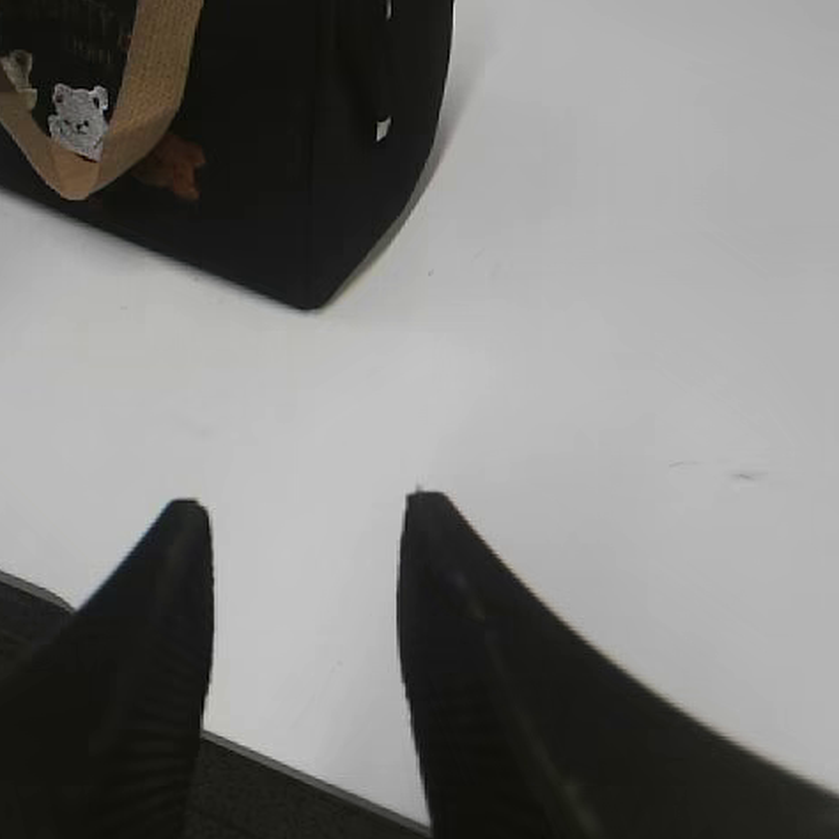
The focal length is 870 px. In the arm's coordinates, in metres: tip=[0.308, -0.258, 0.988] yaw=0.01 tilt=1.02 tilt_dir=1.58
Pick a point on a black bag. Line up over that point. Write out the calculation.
Black bag: pixel (262, 135)
Spot straight below the gripper: (303, 819)
Error right in the image ≈ -0.014 m
Error up in the image ≈ 0.260 m
Image right, in the arm's axes = (cos(yaw), sin(yaw)) = (cos(0.01), sin(0.01)) = (1.000, 0.010)
Image up, in the arm's axes = (-sin(yaw), cos(yaw)) = (-0.010, 1.000)
Move = error right * image right + error up * image up = -0.014 * (1.000, 0.010) + 0.260 * (-0.010, 1.000) = (-0.017, 0.260) m
Goal = tip + move = (0.308, -0.258) + (-0.017, 0.260) = (0.291, 0.002) m
Length of the move = sqrt((-0.017)^2 + 0.260^2) = 0.261 m
Lined up to begin with (within 0.02 m)? 0.261 >= 0.02, so no
